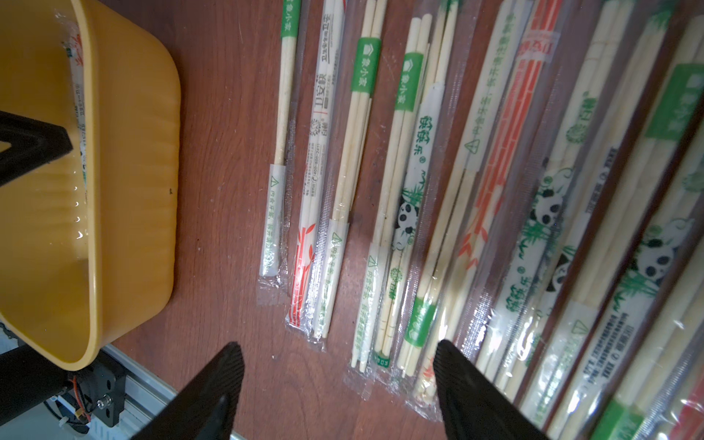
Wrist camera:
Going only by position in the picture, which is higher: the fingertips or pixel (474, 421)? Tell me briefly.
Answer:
In the picture, the fingertips appear higher than pixel (474, 421).
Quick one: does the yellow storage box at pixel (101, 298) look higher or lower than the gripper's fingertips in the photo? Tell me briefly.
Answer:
The yellow storage box at pixel (101, 298) is higher in the photo.
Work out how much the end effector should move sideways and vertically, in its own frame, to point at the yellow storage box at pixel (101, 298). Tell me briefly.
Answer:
It's 155 mm left and 25 mm down.
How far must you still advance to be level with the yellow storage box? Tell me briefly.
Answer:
Roughly 55 mm ahead of the tips.
